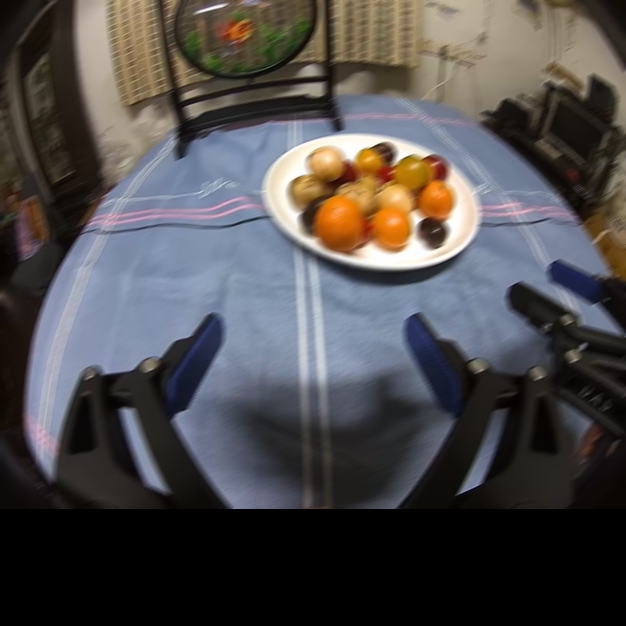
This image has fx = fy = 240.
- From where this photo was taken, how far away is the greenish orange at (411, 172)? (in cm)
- about 23.0 centimetres
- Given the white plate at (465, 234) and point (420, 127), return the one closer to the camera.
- the white plate at (465, 234)
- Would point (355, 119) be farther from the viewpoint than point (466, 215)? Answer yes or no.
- yes
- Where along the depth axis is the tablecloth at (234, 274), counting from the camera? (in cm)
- about 22.2 centimetres
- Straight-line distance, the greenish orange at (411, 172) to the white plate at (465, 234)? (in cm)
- about 8.6 centimetres
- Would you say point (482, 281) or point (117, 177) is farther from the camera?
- point (117, 177)
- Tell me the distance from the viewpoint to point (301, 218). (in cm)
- about 22.6 centimetres
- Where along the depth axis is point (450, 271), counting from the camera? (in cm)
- about 21.1 centimetres
